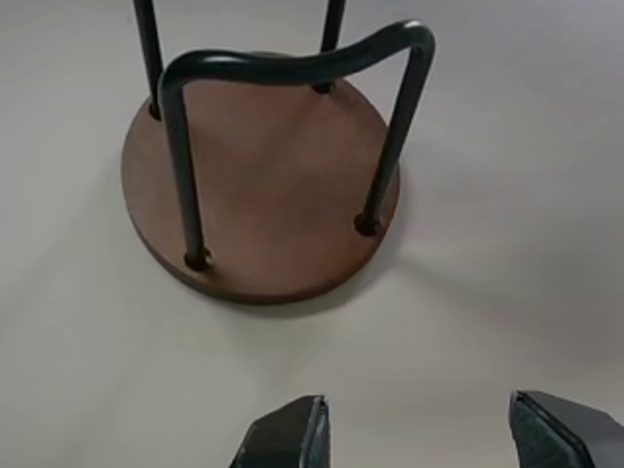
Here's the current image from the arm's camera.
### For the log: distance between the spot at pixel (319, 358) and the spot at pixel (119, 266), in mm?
84 millimeters

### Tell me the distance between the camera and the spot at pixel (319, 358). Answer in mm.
289 millimeters

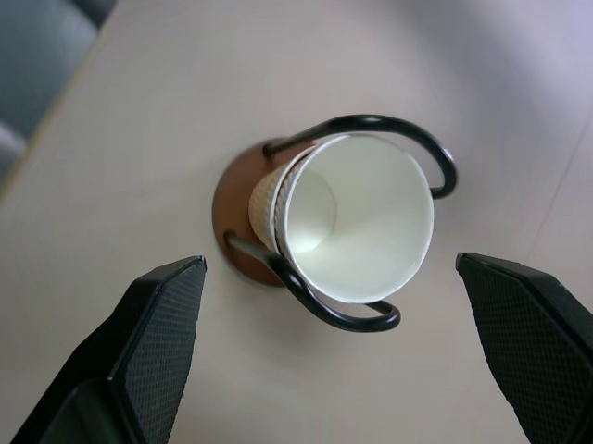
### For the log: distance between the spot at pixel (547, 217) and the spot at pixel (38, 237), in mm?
442 millimeters

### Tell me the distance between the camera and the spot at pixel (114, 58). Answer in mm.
216 millimeters

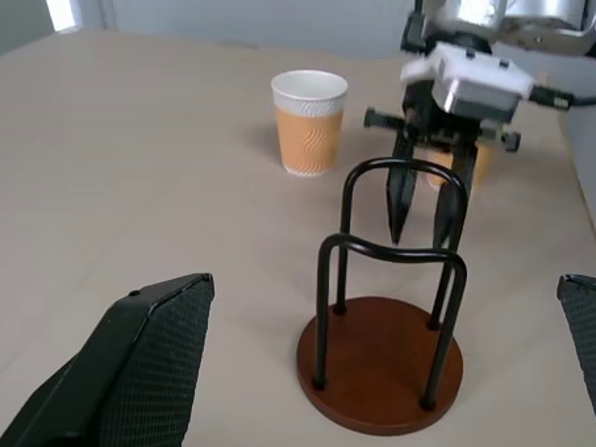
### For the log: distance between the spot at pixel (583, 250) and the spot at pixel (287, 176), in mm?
271 millimeters

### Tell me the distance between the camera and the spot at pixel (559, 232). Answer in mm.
438 millimeters

